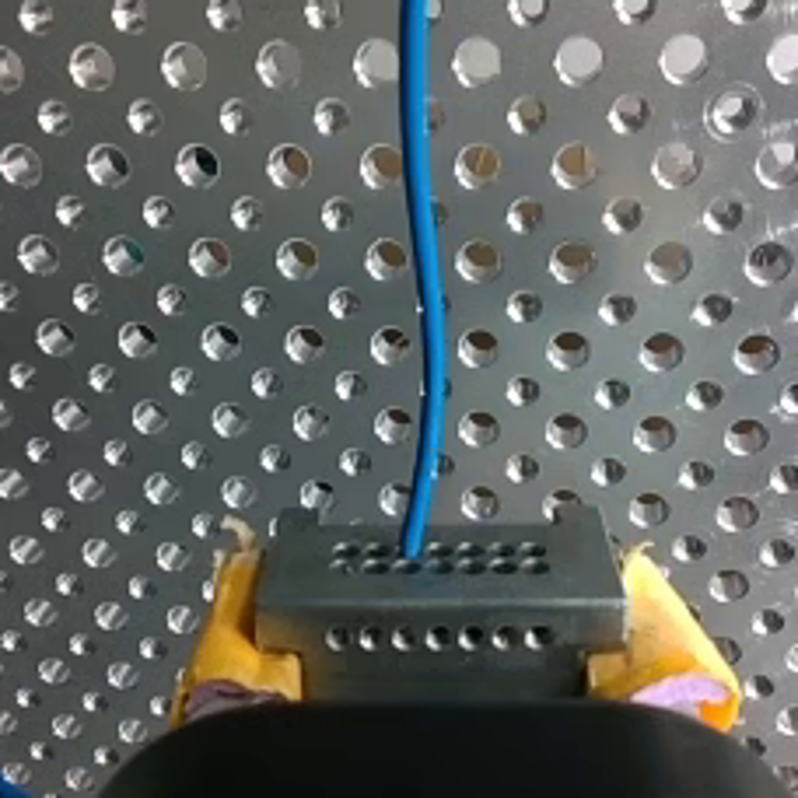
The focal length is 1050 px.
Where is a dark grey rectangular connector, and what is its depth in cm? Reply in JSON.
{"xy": [474, 621], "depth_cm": 12.4}
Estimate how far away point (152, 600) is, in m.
0.282
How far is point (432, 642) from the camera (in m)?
0.127
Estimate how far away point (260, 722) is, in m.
0.081
